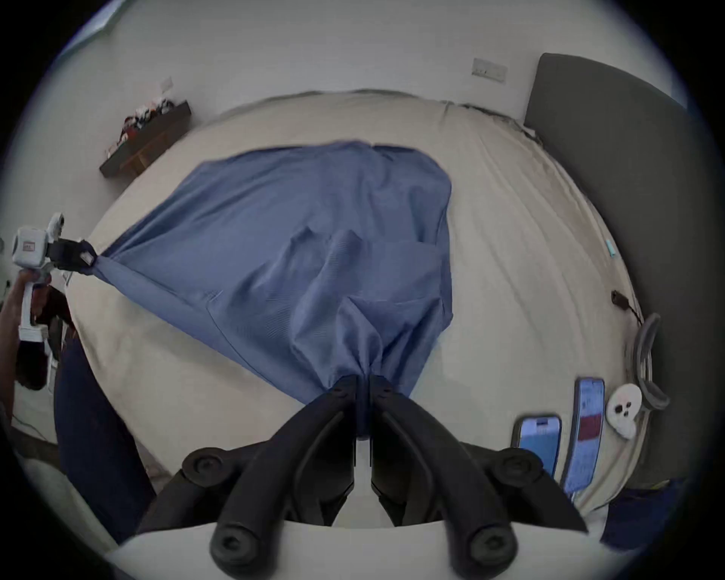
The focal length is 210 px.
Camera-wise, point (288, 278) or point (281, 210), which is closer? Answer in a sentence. Between point (288, 278) and point (281, 210), the one closer to the camera is point (288, 278).
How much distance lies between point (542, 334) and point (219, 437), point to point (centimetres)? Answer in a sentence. The real-world distance between point (542, 334) and point (219, 437) is approximately 40.1 cm.
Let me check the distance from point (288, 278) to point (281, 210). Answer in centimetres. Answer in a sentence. The estimated distance from point (281, 210) to point (288, 278) is 13.4 cm.
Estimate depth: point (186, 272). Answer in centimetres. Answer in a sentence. The camera is separated from point (186, 272) by 24.1 cm.
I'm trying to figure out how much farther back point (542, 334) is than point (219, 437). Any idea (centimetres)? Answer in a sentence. Point (542, 334) is more remote from the camera than point (219, 437) by 4.2 cm.
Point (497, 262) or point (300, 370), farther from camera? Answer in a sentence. From the camera's viewpoint, the farther of point (497, 262) and point (300, 370) is point (497, 262).
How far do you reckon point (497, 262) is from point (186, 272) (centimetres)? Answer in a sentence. Going straight from point (497, 262) to point (186, 272) covers 43.9 cm.
